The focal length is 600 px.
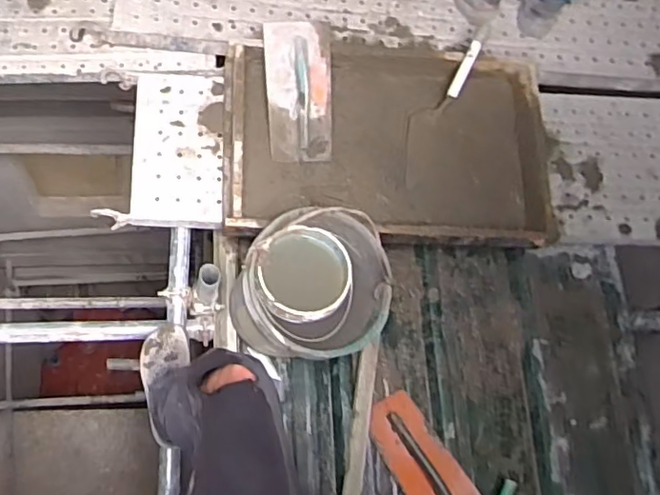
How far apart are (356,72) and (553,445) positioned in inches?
42.97

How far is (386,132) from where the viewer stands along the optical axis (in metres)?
1.612

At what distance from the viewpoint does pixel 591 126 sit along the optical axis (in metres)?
1.839

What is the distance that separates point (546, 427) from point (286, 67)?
45.11 inches

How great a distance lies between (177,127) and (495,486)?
1191mm

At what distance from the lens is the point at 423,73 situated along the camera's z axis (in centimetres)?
164.5

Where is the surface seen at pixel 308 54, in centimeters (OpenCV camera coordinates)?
(-6.4, -47.0, 150.0)

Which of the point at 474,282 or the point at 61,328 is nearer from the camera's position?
the point at 61,328

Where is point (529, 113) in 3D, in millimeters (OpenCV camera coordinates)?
(486, -339, 1681)

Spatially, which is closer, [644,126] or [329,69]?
[329,69]

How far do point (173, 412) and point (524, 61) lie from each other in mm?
1260

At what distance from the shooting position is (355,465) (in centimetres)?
149.4

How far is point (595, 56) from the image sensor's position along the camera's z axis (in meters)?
1.941

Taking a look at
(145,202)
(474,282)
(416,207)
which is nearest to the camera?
(145,202)

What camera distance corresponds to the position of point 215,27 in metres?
1.577

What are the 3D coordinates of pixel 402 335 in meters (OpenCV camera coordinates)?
(0.177, 0.234, 1.653)

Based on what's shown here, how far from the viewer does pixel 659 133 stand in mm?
1922

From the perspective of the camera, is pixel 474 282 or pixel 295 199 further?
pixel 474 282

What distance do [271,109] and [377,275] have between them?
0.502m

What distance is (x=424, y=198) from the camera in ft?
5.187

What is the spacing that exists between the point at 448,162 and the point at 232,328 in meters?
0.696

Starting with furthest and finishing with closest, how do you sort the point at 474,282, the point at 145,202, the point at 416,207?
the point at 474,282, the point at 416,207, the point at 145,202

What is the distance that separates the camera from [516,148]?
1.668 metres
